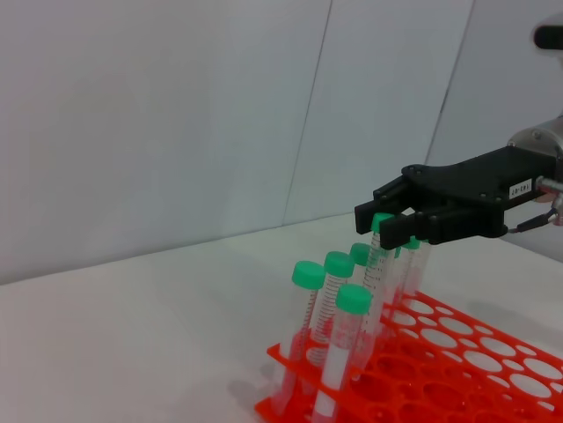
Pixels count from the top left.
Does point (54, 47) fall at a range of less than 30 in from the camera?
Yes
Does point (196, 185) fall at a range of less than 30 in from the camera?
Yes
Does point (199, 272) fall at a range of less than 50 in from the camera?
Yes
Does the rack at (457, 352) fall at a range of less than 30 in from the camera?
Yes
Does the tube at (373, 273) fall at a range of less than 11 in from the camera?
No
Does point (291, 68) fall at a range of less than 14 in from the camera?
No
